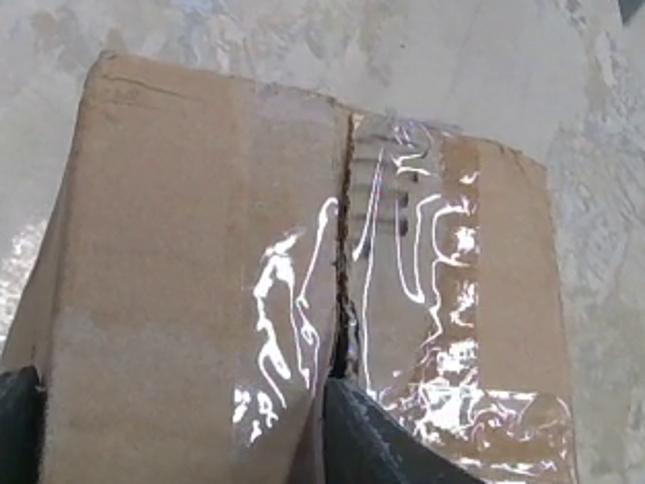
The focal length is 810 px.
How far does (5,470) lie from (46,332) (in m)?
0.03

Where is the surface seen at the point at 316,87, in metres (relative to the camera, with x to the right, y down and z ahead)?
(-0.005, -0.088, 0.463)

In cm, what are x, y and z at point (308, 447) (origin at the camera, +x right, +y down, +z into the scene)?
(-0.3, 3.5, 13.8)

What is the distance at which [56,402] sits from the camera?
12.3cm

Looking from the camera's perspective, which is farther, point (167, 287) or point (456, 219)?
point (456, 219)

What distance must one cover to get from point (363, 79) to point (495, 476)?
35.6 centimetres

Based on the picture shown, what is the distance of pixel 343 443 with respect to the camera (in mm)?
121

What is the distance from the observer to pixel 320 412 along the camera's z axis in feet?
0.47

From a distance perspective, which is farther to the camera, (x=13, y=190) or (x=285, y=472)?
(x=13, y=190)

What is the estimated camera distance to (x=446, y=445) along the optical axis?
0.15m

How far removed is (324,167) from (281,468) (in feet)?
0.20

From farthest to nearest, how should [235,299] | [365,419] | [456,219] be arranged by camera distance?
[456,219] > [235,299] > [365,419]

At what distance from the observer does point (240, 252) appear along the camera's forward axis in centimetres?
14.7

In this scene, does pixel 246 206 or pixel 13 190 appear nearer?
pixel 246 206

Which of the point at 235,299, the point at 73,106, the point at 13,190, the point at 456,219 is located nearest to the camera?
the point at 235,299

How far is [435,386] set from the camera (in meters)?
0.16

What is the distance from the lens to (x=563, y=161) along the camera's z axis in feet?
1.74

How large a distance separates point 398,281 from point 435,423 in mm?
28

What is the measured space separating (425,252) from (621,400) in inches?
13.96

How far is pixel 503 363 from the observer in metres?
0.16

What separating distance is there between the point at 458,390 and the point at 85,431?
0.236 ft

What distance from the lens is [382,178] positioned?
168 millimetres

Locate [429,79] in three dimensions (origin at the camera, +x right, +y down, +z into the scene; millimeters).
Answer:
(64, -99, 506)
